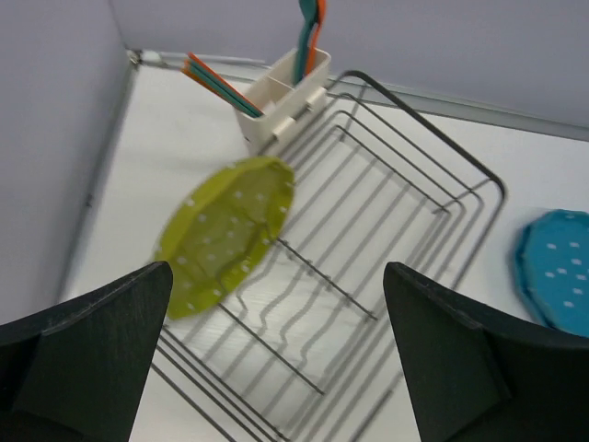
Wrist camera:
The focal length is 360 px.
How far away does the white caddy located at x=276, y=101 sit from the point where this was shot in cm? Digits only.

40.9

distance camera the point at x=391, y=295
Measure in cm. Digits only.

14.0

Guess how far the point at x=531, y=273 is from the lens. Measure in cm. Digits only.

47.6

Tell me the distance from the viewpoint to the point at x=385, y=389. Measure in cm. Digits only.

44.1

Which one's nearer, the point at x=320, y=416 or the point at x=169, y=92?

point at x=320, y=416

What is the distance between the white caddy located at x=276, y=101 and the point at x=112, y=203, measured point to point in cm? Digits only.

25.4

Give me the depth of the point at x=433, y=28. Measure in cm. Digits only.

48.0

